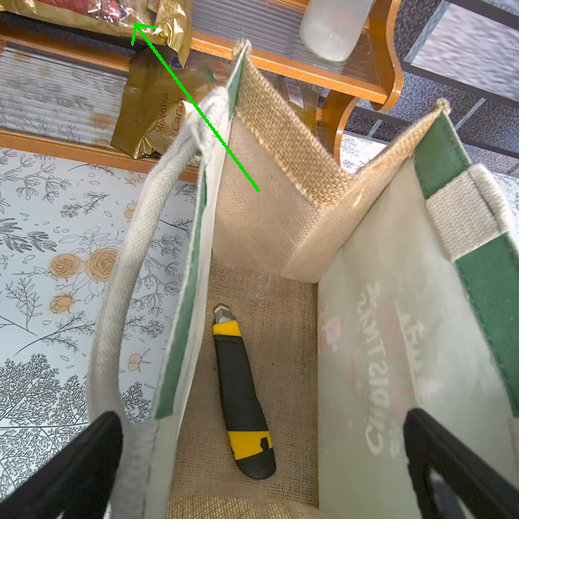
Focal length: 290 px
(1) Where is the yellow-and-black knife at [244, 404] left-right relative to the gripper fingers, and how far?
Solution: left: 1.4 cm
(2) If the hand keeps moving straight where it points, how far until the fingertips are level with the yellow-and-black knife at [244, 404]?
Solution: 12.8 cm
